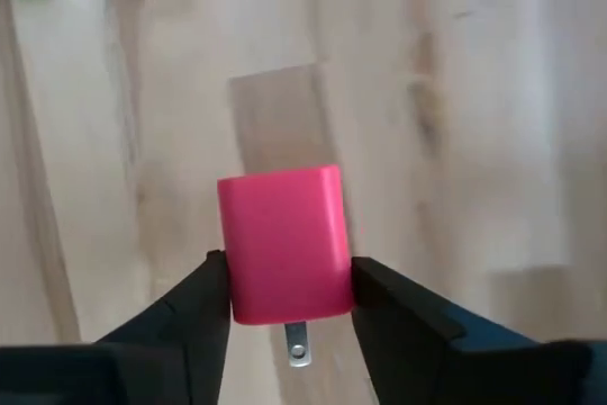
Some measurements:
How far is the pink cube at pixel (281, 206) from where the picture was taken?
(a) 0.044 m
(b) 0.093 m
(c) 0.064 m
b
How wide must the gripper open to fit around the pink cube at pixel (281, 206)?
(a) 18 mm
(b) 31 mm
b
